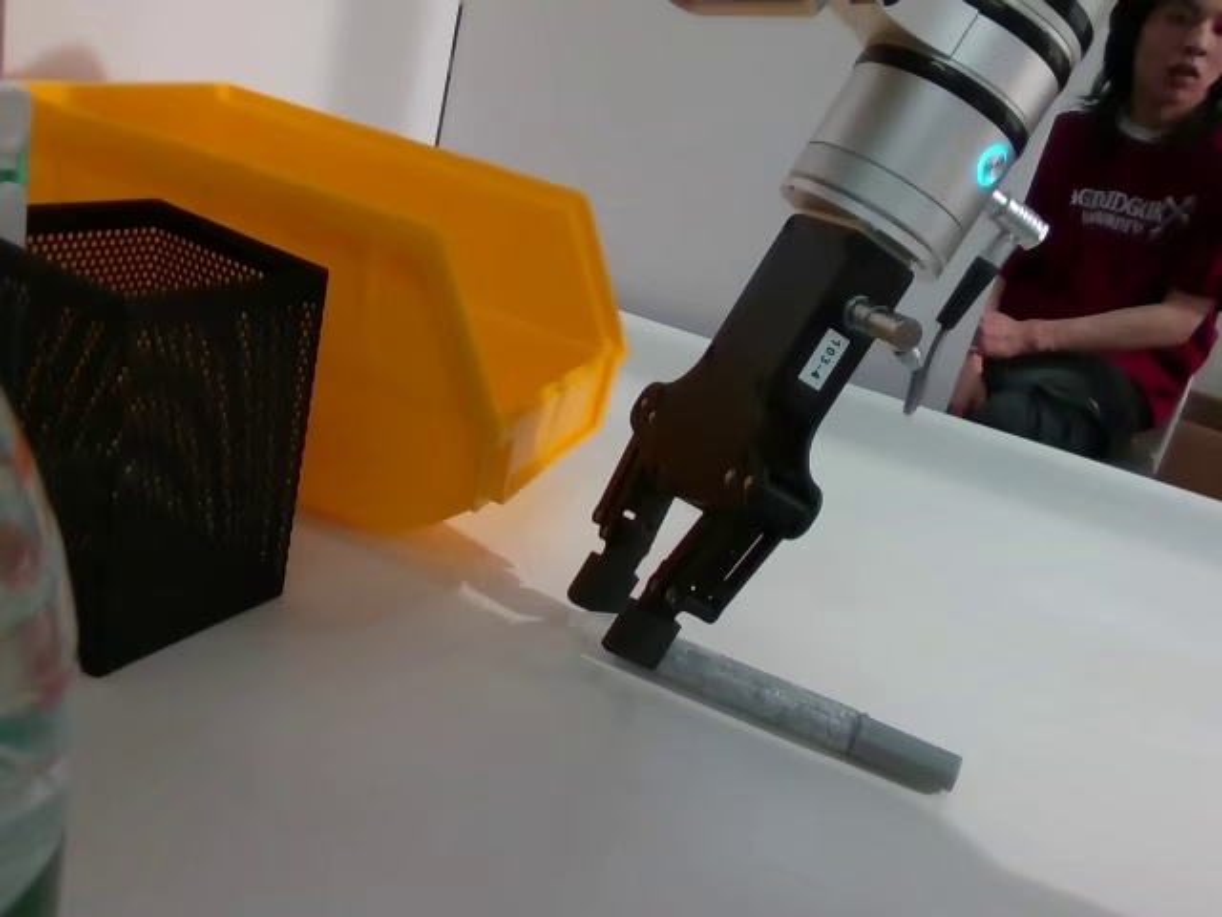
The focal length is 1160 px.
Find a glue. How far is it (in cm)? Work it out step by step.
Location: (802, 702)
Opposite edges: (664, 659), (955, 779)
Size in the image = √((955 - 664)² + (779 - 659)²) = 315 px
Real size ≈ 9.6 cm
Depth = focal length × real size / size in the image = 1160 × 9.6 / 315 = 35.4 cm
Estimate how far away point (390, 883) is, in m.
0.273
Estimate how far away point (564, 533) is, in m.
0.468
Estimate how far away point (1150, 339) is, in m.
1.903
